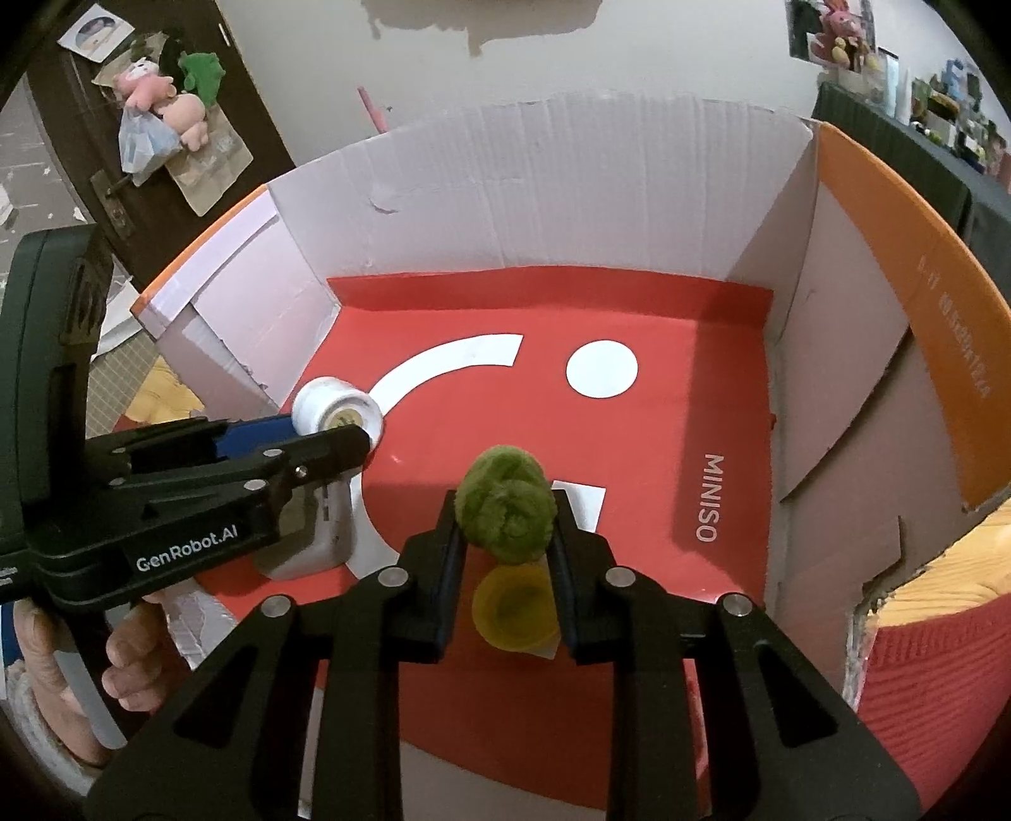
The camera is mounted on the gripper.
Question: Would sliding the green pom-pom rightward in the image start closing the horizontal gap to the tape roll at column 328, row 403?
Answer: no

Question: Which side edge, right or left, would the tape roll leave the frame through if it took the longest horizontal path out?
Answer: right

